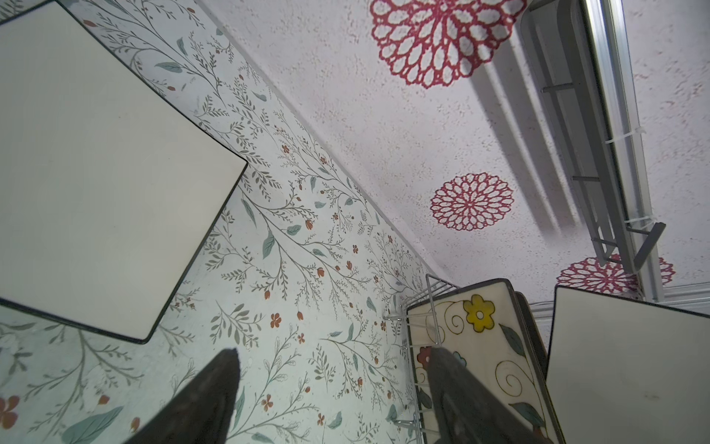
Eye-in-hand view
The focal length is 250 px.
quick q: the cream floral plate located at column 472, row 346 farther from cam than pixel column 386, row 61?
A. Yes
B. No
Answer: B.
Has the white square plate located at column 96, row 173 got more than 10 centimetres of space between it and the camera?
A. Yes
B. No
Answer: A.
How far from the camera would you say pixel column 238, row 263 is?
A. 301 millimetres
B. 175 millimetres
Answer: A.
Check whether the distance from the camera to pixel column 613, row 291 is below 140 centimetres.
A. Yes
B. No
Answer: A.
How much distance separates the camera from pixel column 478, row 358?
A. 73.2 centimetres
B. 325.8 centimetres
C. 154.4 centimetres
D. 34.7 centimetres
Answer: D.
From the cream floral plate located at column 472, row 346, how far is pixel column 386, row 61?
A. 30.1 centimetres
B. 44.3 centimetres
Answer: B.
